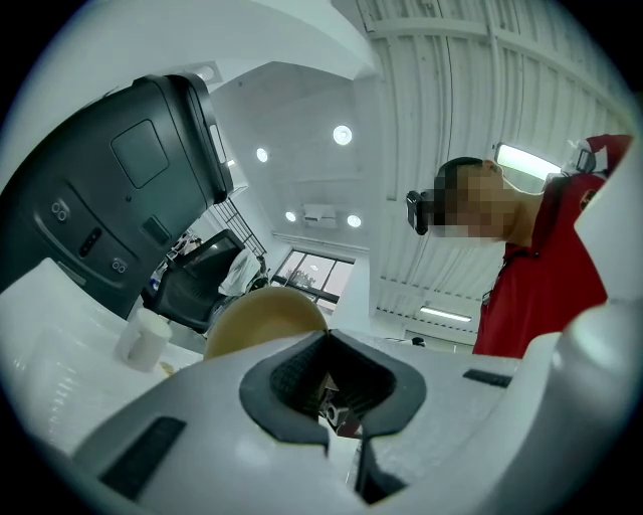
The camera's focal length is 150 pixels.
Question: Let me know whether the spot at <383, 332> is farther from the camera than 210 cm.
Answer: Yes.

